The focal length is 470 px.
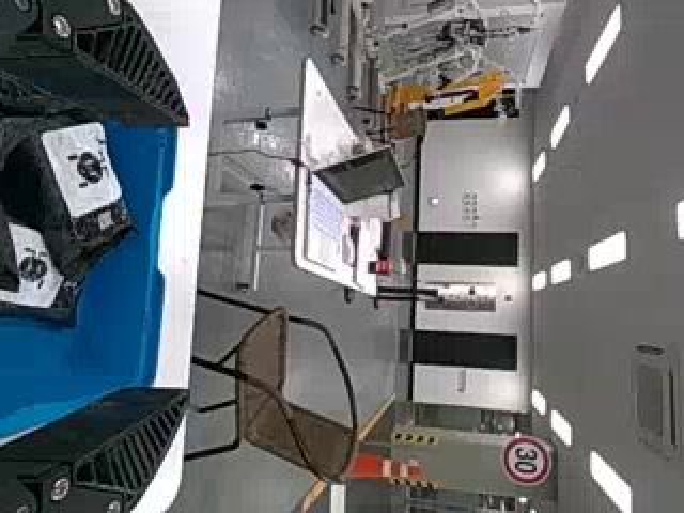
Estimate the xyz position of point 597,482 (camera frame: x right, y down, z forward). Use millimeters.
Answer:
(2855, 2523, 5059)

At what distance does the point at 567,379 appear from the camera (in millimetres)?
6608

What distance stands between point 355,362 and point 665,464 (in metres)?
3.009

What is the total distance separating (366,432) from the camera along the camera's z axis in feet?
19.827

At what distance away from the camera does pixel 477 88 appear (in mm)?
6137

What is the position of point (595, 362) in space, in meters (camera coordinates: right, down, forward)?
(3.001, 1.254, 5.372)

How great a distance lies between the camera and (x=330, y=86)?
3962mm

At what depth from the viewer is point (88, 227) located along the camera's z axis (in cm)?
38.8

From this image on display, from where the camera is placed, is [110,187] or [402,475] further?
[402,475]

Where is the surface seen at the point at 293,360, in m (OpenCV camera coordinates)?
(-0.361, 0.785, 3.535)

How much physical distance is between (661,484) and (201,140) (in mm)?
4453

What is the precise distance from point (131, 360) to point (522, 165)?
896.8 centimetres

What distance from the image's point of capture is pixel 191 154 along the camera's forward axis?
63.8 centimetres

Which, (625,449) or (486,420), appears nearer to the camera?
(625,449)

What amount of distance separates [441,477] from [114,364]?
322.02 inches

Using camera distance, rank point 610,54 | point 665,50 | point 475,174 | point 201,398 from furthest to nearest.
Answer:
point 475,174, point 610,54, point 665,50, point 201,398

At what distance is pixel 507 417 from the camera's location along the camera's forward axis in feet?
30.382

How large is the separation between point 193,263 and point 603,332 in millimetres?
5539

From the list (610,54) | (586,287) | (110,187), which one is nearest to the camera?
(110,187)

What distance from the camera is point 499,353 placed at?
9.102 metres

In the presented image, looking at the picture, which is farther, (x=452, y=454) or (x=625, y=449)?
(x=452, y=454)

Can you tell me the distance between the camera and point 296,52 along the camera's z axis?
3206 mm

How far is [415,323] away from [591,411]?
4171 mm
